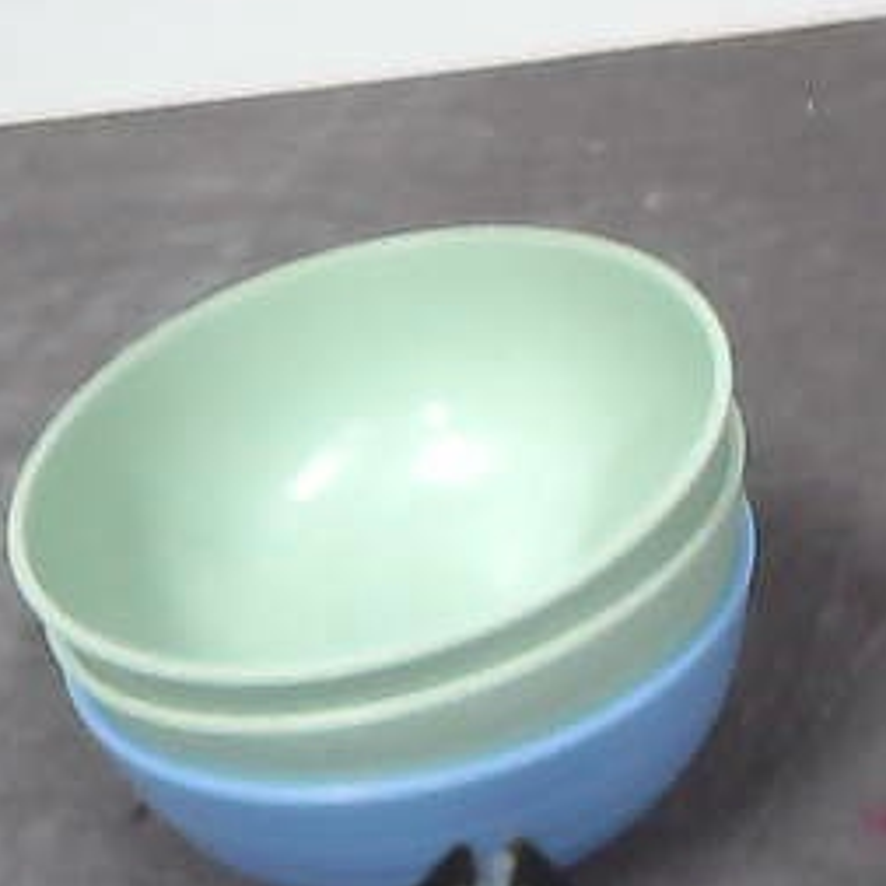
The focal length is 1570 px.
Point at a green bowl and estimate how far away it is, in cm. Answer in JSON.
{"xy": [400, 453], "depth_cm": 35.4}
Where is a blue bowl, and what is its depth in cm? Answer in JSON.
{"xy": [351, 838], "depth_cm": 26.0}
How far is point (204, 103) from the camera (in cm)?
79.5
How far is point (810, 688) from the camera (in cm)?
34.2
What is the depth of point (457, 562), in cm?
35.1
